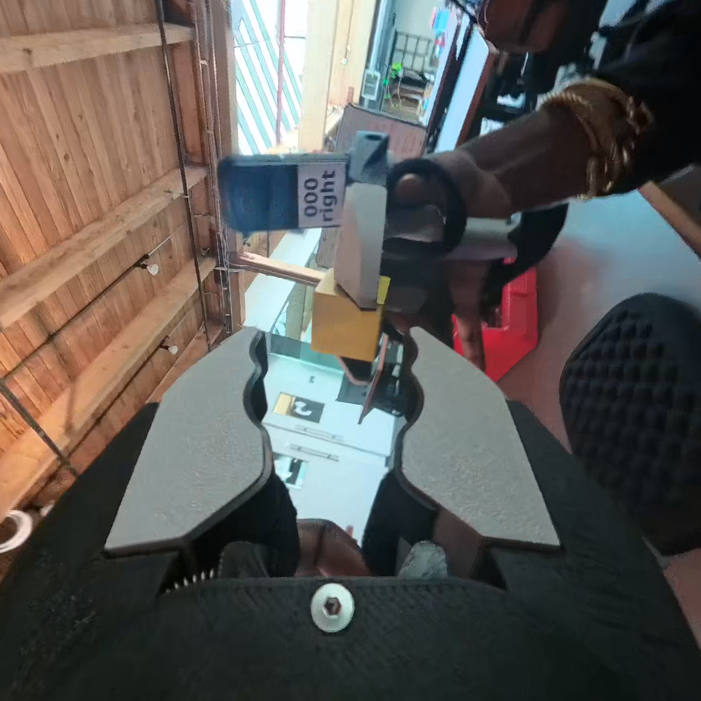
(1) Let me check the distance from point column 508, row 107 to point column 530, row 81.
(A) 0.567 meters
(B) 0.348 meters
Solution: A
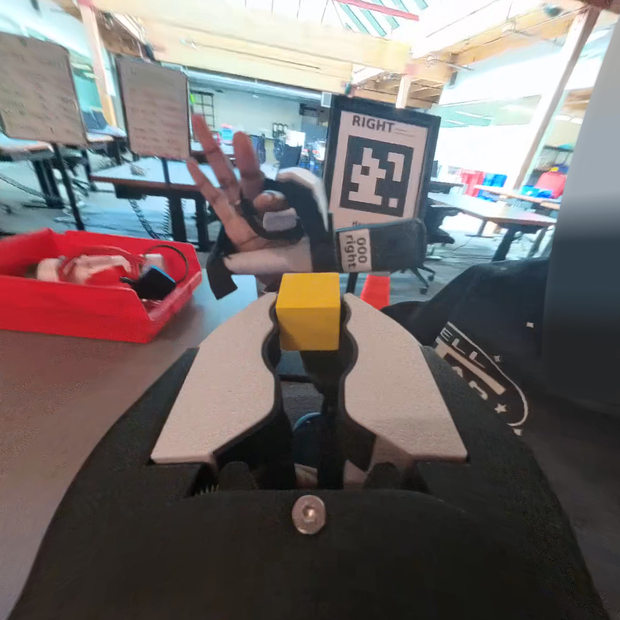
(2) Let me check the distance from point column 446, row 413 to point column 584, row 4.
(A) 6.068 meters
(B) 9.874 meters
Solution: A
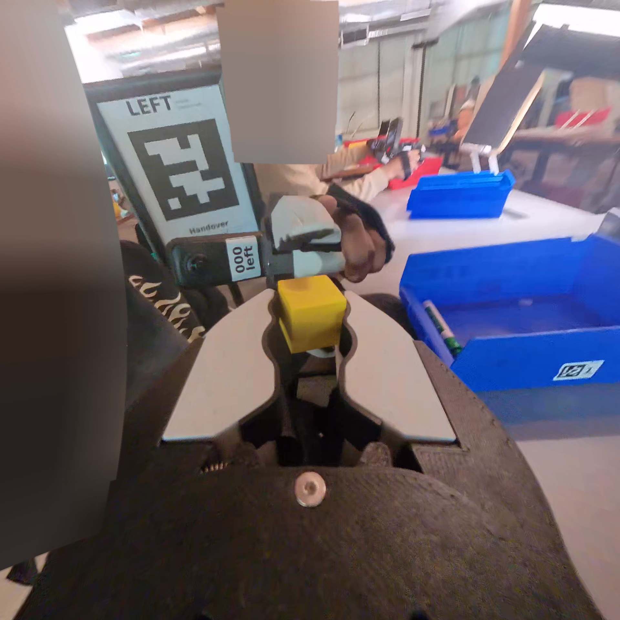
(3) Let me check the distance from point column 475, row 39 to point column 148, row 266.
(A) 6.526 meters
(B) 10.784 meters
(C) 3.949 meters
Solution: A
